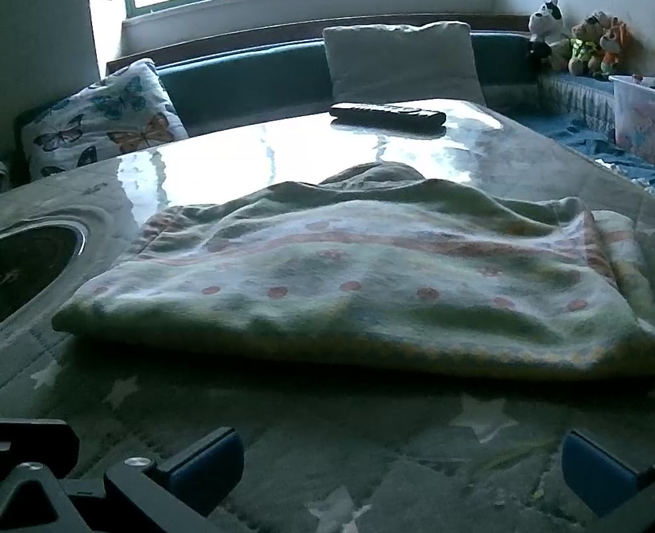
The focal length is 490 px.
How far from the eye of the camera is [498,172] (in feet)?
1.366

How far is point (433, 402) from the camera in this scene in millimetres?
189

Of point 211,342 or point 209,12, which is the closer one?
point 211,342

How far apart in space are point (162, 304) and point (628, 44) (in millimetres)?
2008

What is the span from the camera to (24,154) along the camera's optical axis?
5.403 feet

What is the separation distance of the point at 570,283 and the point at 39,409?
0.274 metres

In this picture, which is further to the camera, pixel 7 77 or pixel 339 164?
pixel 7 77

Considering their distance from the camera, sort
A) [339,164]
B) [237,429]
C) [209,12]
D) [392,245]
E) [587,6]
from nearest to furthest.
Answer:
[237,429], [392,245], [339,164], [587,6], [209,12]

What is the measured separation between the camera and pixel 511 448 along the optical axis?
16.2 cm

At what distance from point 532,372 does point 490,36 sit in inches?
82.00

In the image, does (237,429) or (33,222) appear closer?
(237,429)

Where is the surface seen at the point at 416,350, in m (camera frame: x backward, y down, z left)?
(-0.198, 0.034, -0.036)

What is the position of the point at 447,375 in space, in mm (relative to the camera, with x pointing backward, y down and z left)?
(-200, 46, -50)

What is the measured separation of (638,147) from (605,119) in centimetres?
27.1

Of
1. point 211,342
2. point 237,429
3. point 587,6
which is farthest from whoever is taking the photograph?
point 587,6

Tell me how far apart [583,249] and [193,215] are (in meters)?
0.263

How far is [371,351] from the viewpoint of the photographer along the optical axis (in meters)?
0.201

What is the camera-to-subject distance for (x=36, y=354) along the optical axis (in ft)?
0.842

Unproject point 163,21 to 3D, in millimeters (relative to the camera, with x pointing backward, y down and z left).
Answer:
(-2326, -1316, 918)

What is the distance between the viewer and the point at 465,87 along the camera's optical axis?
1840mm

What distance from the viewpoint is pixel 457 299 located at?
0.215m

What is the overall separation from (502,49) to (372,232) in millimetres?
2004

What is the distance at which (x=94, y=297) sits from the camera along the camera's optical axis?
250 millimetres
